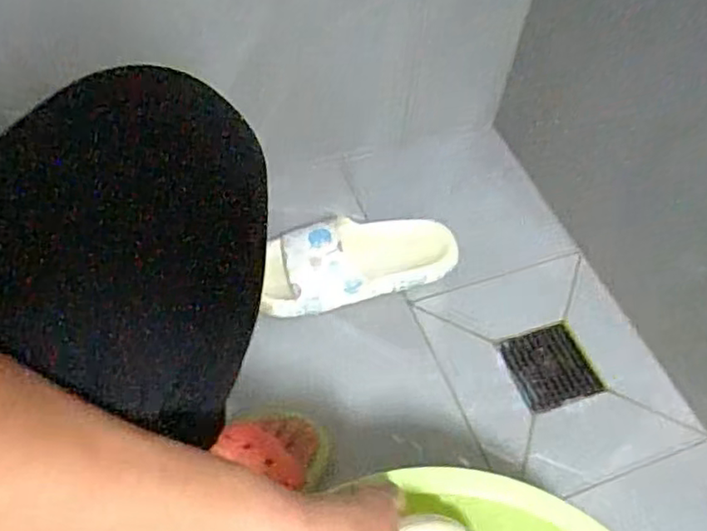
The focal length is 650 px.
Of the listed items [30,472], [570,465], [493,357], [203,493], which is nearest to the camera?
[30,472]

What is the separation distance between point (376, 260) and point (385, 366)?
4.91 inches

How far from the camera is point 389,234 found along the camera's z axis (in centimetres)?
80.1

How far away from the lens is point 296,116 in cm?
85.4

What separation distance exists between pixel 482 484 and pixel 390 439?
215mm

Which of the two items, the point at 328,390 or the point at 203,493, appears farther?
the point at 328,390

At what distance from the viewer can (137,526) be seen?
286 mm

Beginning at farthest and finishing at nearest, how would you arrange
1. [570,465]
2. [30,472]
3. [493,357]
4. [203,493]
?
[493,357]
[570,465]
[203,493]
[30,472]

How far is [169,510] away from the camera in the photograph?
0.293 m

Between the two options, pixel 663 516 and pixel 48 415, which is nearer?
pixel 48 415

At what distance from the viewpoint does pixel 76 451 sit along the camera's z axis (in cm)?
27.7

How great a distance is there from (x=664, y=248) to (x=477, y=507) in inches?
19.67

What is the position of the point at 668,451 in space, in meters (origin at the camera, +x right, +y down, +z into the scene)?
(0.345, 0.204, 0.707)

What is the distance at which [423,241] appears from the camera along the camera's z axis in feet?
2.627

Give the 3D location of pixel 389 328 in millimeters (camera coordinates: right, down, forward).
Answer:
(43, 75, 766)

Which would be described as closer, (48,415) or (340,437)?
(48,415)

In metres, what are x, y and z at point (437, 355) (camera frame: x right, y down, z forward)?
(0.099, 0.106, 0.758)

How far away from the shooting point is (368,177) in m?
0.887

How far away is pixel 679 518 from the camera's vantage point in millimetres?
693

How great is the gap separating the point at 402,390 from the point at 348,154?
352mm

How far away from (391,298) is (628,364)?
295 mm

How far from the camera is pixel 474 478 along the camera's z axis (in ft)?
1.641

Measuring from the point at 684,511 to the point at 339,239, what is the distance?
18.77 inches
